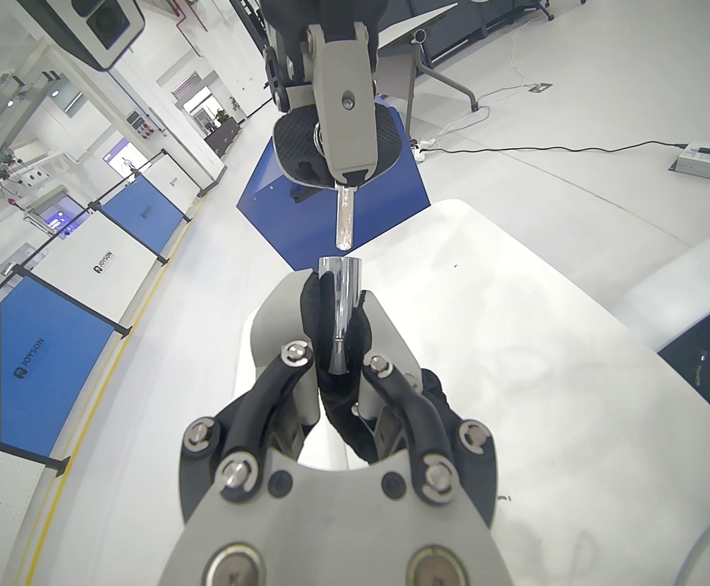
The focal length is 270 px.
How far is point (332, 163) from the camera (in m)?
0.111
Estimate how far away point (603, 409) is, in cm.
24.7
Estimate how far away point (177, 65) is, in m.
5.043
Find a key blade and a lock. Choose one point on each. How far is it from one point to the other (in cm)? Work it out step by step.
Key blade: at (345, 218), depth ≈ 13.0 cm
Lock: at (341, 300), depth ≈ 10.8 cm
Offset across the image ≈ 4.0 cm
Depth offset = 13.0 - 10.8 = 2.2 cm
Distance = √(offset across the image² + depth offset²) = √(4.0² + 2.2²) = 4.6 cm
